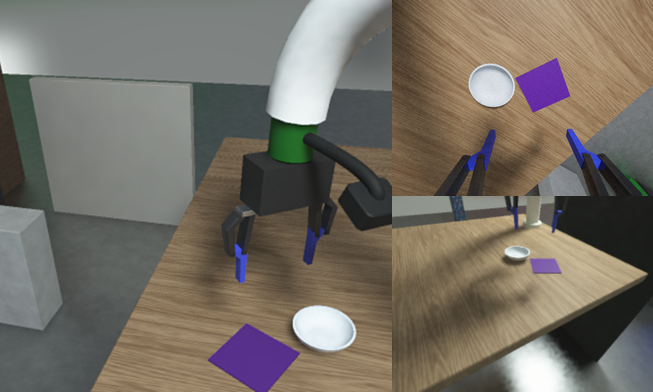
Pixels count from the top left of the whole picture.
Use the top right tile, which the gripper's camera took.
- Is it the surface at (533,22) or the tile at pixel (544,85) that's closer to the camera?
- The surface at (533,22)
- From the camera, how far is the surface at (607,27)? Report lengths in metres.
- 0.226 metres
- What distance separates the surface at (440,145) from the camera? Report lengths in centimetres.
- 30.5 centimetres
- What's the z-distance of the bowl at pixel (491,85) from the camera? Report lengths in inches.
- 9.9 inches
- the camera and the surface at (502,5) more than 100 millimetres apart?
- Yep
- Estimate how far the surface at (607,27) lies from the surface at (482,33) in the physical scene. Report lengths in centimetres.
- 21.4 centimetres
